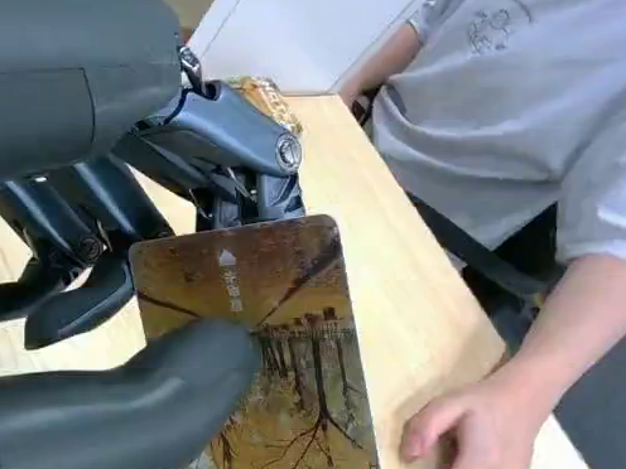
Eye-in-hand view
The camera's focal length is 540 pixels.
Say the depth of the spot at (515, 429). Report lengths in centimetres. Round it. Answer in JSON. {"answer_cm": 36}
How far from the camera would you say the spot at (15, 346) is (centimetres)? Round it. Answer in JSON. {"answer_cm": 23}
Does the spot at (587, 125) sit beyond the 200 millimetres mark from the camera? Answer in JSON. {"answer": true}
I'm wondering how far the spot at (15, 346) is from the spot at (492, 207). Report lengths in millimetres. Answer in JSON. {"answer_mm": 479}
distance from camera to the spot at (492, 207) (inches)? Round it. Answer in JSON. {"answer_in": 23}
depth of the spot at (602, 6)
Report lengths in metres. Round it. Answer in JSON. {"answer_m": 0.49}
